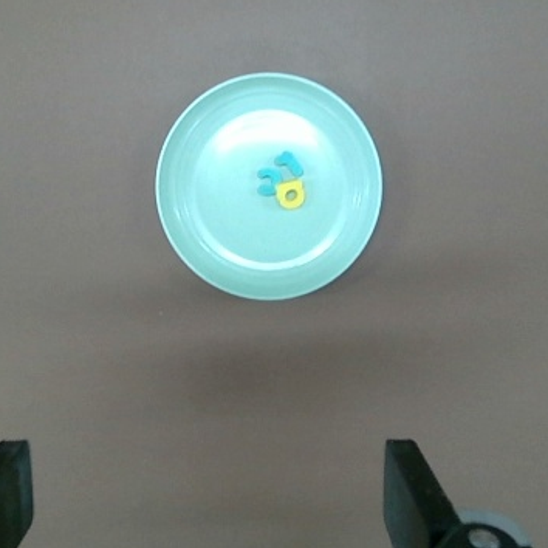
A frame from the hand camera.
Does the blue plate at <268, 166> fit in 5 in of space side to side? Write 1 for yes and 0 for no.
0
